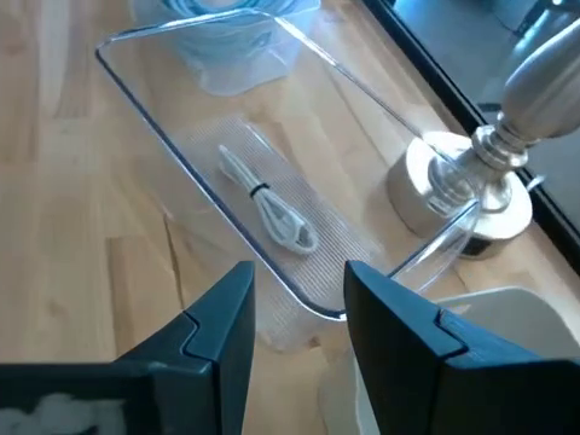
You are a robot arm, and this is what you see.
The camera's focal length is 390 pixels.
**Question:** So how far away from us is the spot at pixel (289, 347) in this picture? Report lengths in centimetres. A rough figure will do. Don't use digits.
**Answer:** Twenty-seven centimetres.

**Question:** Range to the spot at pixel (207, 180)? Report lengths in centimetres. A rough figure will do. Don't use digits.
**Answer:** Thirty-three centimetres.

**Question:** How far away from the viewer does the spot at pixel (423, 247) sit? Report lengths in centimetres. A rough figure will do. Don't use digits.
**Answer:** Thirty-five centimetres.

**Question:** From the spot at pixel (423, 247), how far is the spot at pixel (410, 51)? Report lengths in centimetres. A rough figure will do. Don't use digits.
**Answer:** Thirty-three centimetres.

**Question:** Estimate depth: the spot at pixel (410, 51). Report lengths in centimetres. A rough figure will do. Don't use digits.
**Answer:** Fifty-five centimetres.

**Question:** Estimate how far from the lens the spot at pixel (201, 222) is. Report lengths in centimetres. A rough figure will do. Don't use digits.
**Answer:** Thirty-one centimetres.

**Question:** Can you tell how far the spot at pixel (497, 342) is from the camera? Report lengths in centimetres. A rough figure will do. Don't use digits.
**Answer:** Seven centimetres.

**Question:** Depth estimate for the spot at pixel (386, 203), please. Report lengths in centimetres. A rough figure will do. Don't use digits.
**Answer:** Thirty-seven centimetres.

